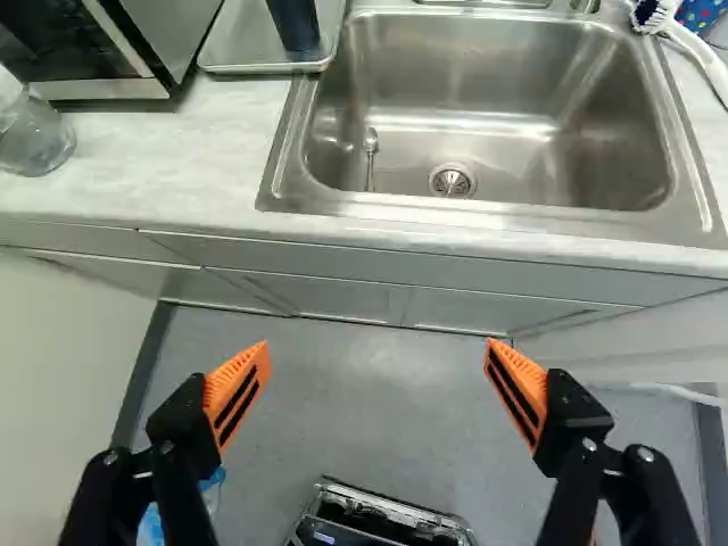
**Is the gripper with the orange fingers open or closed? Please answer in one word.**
Open

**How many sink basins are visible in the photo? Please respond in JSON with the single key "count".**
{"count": 1}

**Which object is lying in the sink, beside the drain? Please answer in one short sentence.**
A metal spoon is lying in the sink beside the drain.

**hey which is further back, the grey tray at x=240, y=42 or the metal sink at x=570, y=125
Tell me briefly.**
Looks like the metal sink.

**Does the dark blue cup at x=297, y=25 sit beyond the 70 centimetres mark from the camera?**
no

